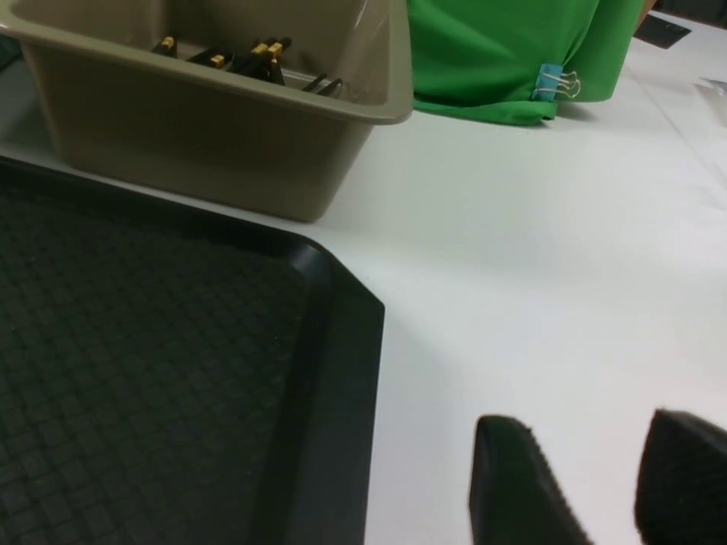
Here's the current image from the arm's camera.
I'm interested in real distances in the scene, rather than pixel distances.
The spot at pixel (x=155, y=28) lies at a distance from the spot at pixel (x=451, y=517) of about 0.404 m.
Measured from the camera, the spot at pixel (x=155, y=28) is 0.494 m away.
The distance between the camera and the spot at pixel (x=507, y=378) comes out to 0.324 m.
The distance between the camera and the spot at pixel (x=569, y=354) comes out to 0.349 m.
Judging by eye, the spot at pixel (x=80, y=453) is 0.230 m from the camera.
